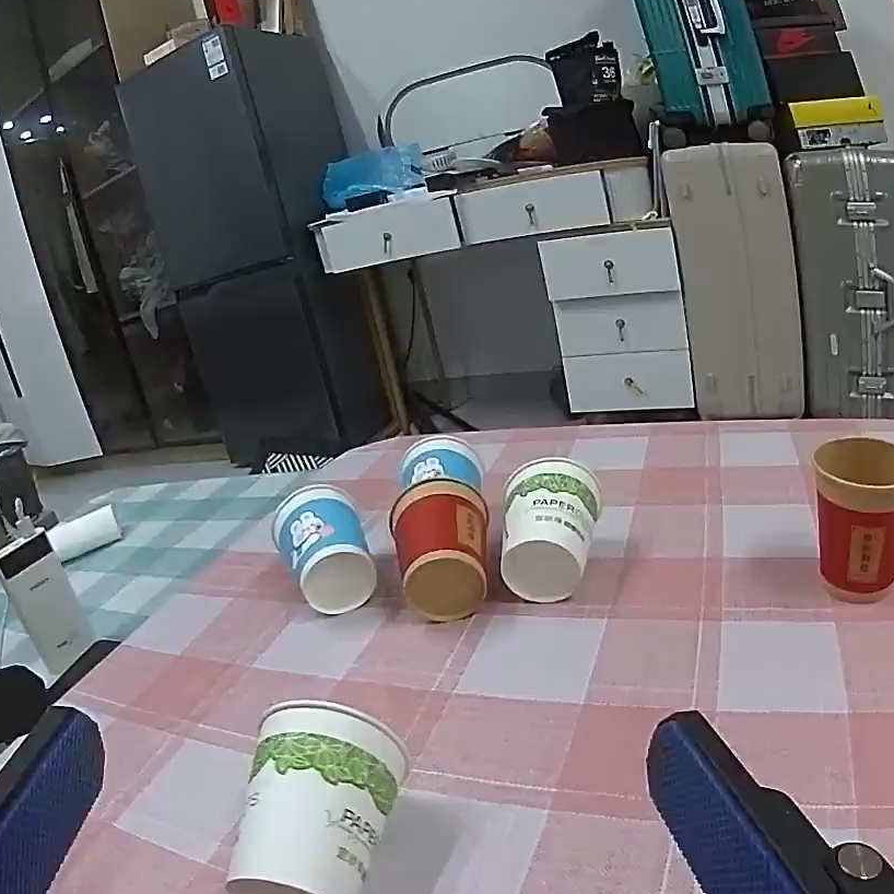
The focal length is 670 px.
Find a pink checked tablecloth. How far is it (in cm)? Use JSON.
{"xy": [726, 675], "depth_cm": 33.2}
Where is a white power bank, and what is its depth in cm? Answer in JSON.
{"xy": [40, 601], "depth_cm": 67.7}
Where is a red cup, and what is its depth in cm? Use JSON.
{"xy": [862, 519], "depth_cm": 31.4}
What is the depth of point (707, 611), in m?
0.384
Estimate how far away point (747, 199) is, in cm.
127.4
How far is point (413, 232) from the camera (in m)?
1.699
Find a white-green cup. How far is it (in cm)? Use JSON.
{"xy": [549, 530], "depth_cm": 42.0}
